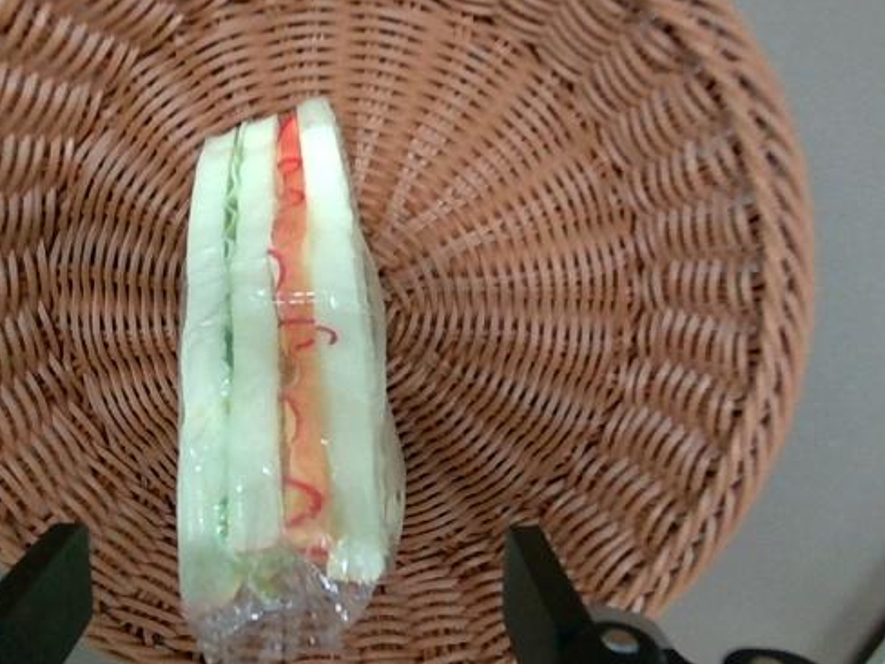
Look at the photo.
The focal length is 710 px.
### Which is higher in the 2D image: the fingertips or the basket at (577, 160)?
the basket at (577, 160)

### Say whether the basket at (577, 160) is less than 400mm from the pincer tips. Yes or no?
yes

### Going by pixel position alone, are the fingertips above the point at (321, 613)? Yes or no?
yes

